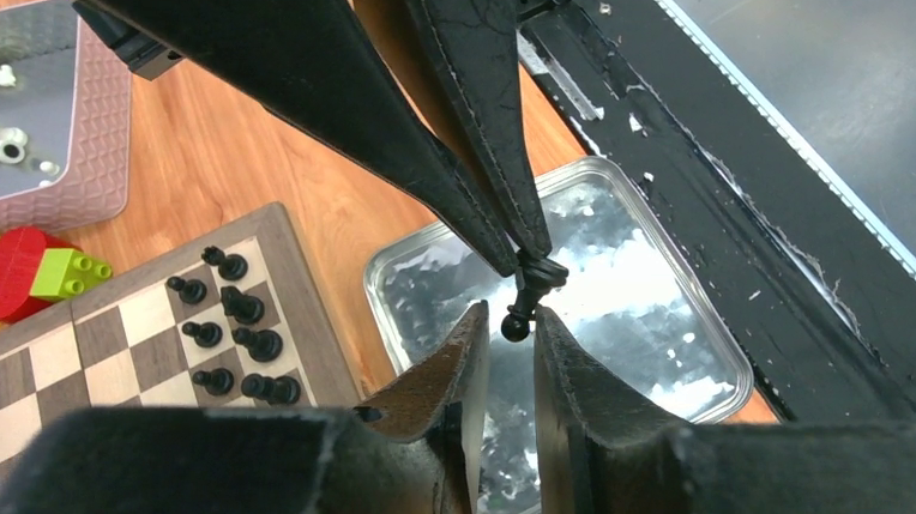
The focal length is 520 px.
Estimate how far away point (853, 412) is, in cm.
30.0
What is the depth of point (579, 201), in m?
0.35
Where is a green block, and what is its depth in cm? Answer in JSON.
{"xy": [71, 271], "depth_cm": 33.0}
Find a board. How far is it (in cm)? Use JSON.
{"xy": [98, 352], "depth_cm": 31.2}
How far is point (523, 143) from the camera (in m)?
0.11
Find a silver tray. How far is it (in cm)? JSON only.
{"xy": [632, 304], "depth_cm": 32.5}
